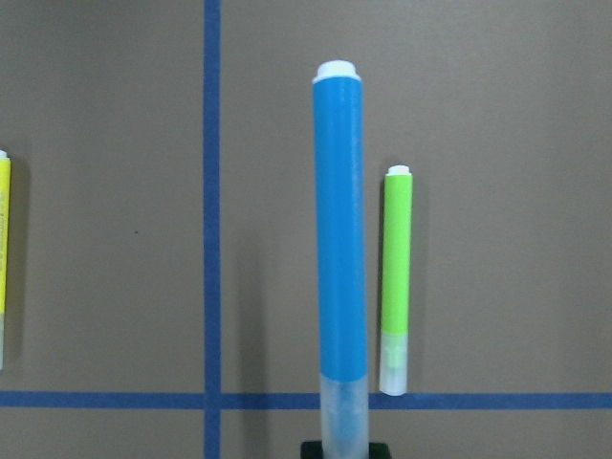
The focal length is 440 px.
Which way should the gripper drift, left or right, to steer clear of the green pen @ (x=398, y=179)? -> left
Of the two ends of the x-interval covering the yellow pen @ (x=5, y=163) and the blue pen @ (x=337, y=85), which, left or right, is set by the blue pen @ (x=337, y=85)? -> right
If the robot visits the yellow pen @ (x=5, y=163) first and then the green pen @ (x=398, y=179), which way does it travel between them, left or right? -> right
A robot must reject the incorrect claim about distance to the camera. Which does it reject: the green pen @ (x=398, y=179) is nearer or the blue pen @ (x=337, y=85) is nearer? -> the green pen is nearer
